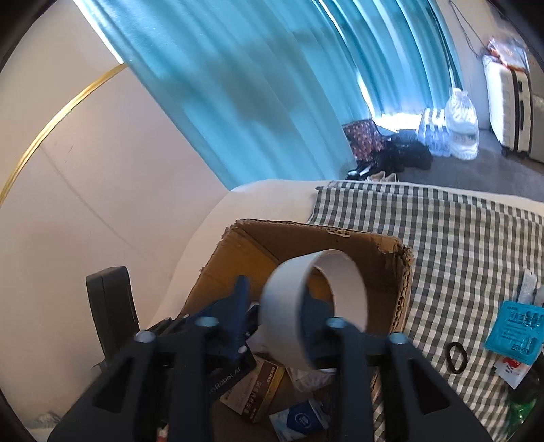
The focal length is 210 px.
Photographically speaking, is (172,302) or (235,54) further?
(235,54)

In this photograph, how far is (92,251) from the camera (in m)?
0.403

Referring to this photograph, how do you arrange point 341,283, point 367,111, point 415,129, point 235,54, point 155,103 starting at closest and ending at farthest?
point 341,283, point 155,103, point 235,54, point 415,129, point 367,111

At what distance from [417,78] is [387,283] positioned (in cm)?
193.3

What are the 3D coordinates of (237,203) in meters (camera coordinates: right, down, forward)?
(-0.107, -0.075, 0.628)

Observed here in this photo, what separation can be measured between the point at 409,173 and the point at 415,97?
2.972 feet

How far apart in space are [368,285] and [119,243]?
1.907 feet

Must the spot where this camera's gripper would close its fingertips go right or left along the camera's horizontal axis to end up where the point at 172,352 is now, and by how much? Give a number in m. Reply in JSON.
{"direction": "left", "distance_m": 0.036}

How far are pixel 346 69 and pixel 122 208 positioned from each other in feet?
6.014

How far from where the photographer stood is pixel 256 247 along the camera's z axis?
0.290m

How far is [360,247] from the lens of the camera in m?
0.185

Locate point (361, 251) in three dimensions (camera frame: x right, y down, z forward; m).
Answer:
(0.086, 0.022, 0.188)

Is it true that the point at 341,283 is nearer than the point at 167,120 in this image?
Yes

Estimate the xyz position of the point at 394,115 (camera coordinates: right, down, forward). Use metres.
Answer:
(1.145, -1.059, 1.516)

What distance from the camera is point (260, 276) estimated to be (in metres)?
0.298

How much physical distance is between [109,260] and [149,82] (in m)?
0.572

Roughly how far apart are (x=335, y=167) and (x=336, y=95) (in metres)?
0.652

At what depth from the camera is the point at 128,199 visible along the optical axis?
1.518 ft

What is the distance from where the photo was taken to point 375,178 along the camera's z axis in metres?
1.167

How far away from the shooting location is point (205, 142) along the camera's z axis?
0.663 meters

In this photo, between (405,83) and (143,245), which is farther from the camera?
(405,83)

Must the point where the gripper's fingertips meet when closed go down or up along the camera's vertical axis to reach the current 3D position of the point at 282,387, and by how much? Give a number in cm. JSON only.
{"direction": "down", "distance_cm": 19.0}

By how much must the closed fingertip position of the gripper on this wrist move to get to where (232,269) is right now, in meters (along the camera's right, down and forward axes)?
(-0.054, 0.018, 0.140)

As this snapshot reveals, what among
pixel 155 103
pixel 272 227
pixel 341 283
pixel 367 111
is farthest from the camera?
pixel 367 111

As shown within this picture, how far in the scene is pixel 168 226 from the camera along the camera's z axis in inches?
21.91

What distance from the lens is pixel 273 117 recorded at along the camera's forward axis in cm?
80.1

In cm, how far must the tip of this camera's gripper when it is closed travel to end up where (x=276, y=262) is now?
18.1
